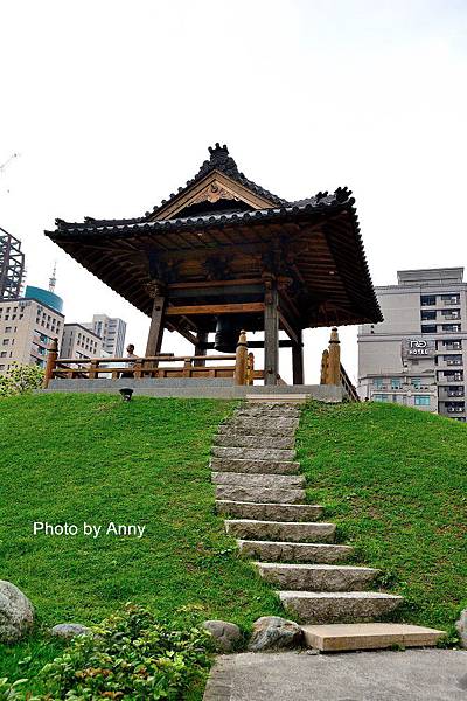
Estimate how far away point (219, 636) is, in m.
4.441
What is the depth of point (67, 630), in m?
4.238
